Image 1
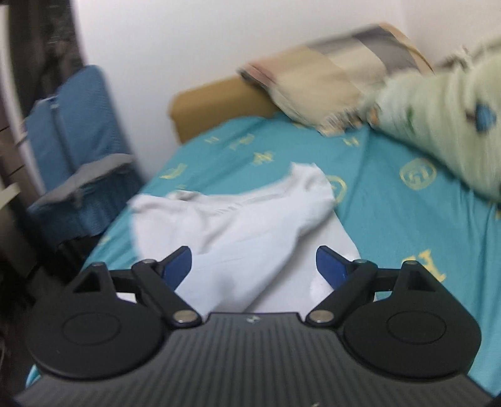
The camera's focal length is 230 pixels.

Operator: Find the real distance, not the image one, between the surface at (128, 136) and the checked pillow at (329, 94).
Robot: 38.0 in
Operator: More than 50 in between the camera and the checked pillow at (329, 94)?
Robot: no
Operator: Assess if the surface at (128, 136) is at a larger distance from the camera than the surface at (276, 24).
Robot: yes
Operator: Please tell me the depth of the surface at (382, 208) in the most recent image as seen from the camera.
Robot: 10.5 in
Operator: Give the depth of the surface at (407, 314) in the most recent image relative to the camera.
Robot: 1.9 in
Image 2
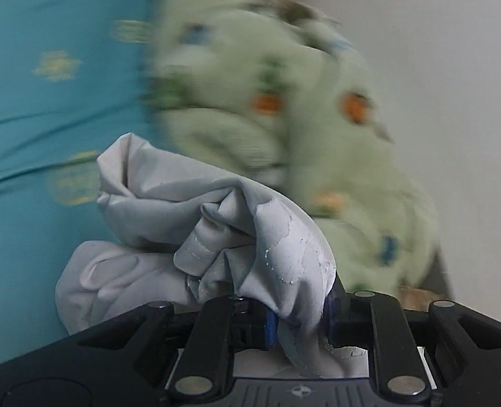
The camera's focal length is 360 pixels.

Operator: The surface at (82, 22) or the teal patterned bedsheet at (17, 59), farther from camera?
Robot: the surface at (82, 22)
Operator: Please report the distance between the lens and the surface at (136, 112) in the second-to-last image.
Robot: 38.1 in
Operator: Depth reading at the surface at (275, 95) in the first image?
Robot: 25.5 in
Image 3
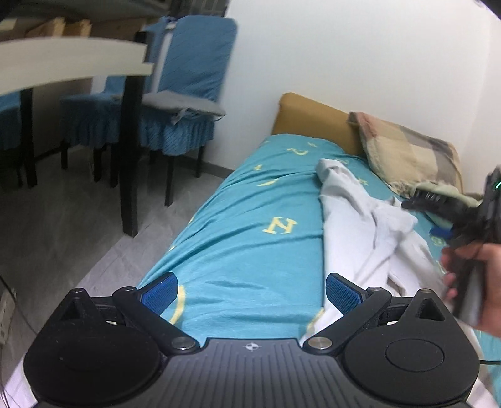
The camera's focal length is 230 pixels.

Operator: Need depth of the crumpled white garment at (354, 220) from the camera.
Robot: 14.1 in
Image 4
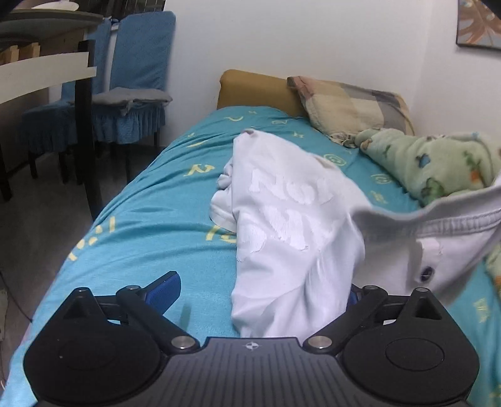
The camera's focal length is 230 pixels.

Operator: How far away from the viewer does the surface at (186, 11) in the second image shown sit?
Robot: 23.5 in
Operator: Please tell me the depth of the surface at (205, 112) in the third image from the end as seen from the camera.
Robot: 21.2 in
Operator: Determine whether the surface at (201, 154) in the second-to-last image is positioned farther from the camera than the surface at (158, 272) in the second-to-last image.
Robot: yes
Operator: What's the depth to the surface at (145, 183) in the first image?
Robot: 46.3 in
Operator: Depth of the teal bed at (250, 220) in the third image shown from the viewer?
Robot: 13.2 in
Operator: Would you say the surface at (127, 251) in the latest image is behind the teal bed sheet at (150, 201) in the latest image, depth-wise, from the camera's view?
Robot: no
